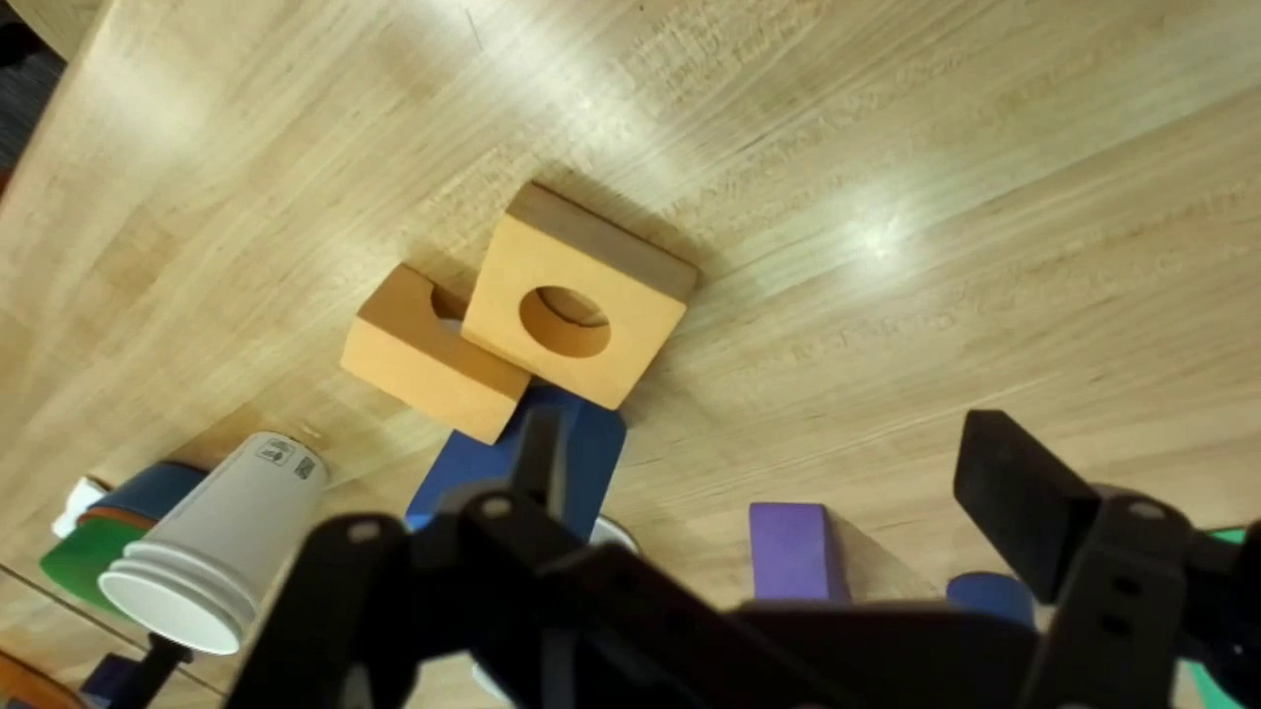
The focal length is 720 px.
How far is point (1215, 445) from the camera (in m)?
0.267
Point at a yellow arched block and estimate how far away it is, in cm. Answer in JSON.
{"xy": [433, 359], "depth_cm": 29.8}
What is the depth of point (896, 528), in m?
0.346
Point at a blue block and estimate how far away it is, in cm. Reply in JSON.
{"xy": [594, 438], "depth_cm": 32.7}
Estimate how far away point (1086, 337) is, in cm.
25.1
